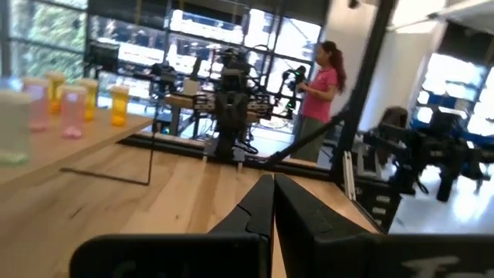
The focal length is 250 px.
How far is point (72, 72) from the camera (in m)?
3.978
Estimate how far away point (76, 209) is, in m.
0.405
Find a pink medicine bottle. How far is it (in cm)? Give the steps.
Position in the image: (72, 93)
Edges: (73, 86), (73, 138)
Size in pixels = 138 − 86 = 52 px
Physical size ≈ 6.2 cm
Distance = focal length × physical size ÷ size in pixels = 250 × 6.2 ÷ 52 = 29.8 cm
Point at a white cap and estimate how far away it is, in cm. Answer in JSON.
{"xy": [11, 96], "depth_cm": 20.6}
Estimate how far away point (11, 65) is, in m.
3.899
